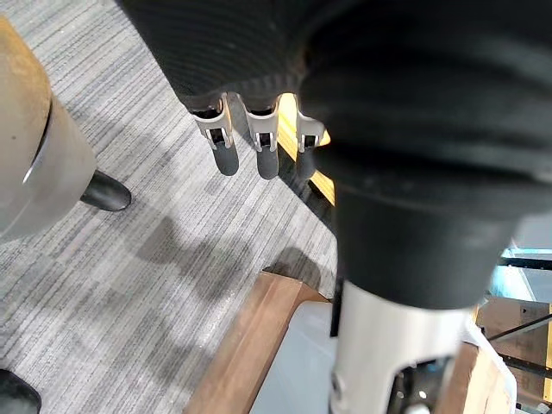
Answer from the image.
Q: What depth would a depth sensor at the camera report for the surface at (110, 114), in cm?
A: 53.7
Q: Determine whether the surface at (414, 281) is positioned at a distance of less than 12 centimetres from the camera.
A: Yes.
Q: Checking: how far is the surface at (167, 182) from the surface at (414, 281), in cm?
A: 61.4
